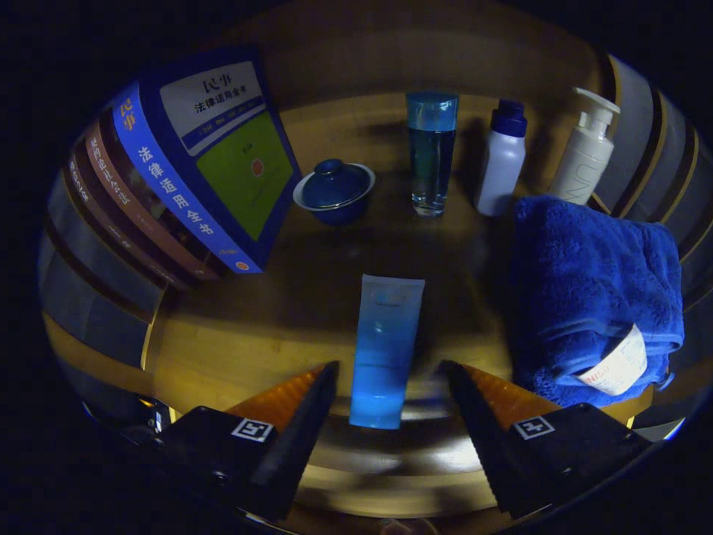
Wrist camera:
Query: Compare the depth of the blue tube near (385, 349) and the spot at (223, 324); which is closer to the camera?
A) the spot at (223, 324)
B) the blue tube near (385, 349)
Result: B) the blue tube near (385, 349)
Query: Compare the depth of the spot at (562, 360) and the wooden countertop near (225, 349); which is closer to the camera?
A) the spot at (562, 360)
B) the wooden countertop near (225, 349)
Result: A) the spot at (562, 360)
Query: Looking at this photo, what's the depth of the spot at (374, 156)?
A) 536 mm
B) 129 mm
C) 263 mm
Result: C) 263 mm
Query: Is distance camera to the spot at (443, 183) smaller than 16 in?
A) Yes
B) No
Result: A) Yes
